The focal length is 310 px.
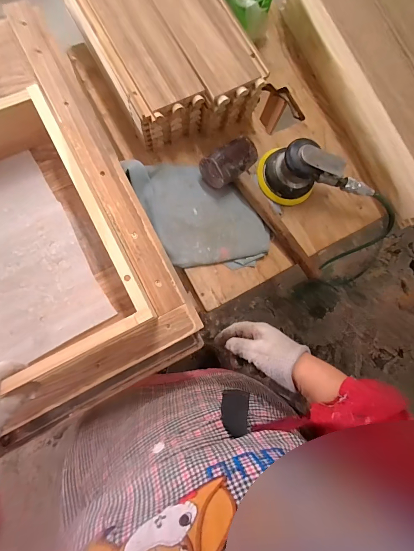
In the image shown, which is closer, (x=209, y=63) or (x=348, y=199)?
(x=209, y=63)

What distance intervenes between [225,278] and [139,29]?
0.44 m

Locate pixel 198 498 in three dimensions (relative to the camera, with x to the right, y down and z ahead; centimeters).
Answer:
(-0.6, 16.1, 22.0)

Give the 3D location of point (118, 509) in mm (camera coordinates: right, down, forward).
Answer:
(-70, 187, 243)

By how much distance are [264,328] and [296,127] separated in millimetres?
435

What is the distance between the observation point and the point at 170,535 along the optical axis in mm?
201

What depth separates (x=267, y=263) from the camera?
575mm

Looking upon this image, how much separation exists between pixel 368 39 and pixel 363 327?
110.6 centimetres

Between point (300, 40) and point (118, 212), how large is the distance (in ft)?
1.77

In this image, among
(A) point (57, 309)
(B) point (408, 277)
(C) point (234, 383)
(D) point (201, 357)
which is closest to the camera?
(A) point (57, 309)

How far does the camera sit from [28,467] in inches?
43.81

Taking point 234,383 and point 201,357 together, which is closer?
point 234,383

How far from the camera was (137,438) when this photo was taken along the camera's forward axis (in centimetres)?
35.9

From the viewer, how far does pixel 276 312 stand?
4.284 ft

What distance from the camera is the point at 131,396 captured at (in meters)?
0.61

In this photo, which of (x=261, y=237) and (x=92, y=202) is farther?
(x=261, y=237)

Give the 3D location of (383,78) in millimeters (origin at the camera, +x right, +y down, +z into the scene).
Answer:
(316, -353, 547)

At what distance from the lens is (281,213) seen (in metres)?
0.59

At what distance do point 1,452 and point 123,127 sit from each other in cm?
58.3

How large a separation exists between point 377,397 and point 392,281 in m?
1.25

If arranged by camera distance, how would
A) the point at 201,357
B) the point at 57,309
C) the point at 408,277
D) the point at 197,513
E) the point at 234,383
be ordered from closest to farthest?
the point at 197,513
the point at 57,309
the point at 234,383
the point at 201,357
the point at 408,277

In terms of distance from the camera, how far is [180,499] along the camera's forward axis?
0.739ft

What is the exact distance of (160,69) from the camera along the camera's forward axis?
49.5 centimetres
